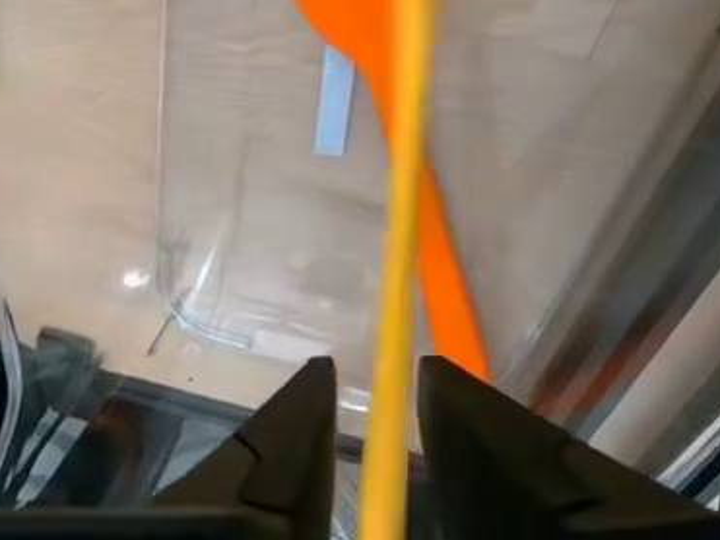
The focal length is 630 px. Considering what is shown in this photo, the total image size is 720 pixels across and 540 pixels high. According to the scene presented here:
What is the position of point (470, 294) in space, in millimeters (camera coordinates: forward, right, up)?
(235, 40, -9)

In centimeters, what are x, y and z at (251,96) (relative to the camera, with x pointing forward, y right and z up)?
(19.7, -3.5, 5.5)

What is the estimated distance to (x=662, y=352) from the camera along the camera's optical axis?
22.9 cm

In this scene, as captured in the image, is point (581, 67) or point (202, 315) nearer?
point (581, 67)

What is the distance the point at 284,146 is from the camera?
0.676ft

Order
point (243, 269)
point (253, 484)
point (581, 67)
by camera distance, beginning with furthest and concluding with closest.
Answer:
point (243, 269), point (581, 67), point (253, 484)

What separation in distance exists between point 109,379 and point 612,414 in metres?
0.223

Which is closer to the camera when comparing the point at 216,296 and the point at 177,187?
the point at 177,187

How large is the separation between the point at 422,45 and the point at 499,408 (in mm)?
124

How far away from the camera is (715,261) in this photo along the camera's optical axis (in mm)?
200

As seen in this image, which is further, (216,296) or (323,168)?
(216,296)

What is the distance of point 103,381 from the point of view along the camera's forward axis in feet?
0.963

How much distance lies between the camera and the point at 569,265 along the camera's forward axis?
22.3cm

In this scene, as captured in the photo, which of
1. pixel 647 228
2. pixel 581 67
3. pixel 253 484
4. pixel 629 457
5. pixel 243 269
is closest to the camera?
pixel 253 484

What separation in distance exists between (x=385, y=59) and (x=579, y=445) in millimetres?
136

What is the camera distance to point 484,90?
0.188m

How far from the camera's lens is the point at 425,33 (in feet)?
0.577

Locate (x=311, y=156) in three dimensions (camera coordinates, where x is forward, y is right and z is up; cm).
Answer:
(20.8, -1.7, 3.8)

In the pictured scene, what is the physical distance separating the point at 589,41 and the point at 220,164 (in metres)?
0.119

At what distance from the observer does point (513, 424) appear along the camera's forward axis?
7.9 centimetres

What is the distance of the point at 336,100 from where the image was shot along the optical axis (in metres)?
0.194

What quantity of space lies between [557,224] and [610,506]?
0.164 m

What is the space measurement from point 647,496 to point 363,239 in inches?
6.68
